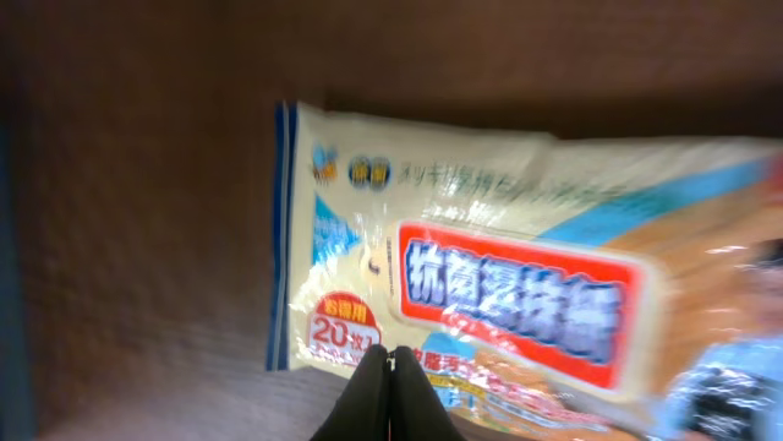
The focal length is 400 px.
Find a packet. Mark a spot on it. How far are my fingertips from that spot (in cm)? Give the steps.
Where the fingertips would meet: at (386, 365), depth ~ 9.5 cm
Packet: at (529, 255), depth ~ 13.6 cm
Ahead = object depth - fingertip depth = 13.6 - 9.5 = 4.1 cm
Right of the fingertips ~ 4.9 cm
Down from the fingertips ~ -2.2 cm
Straight-line distance = sqrt(ahead**2 + right**2 + down**2) = sqrt(4.1**2 + 4.9**2 + (-2.2)**2) = 6.8 cm
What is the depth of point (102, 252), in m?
0.292
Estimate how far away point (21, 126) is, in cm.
31.7
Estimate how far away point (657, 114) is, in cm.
14.3
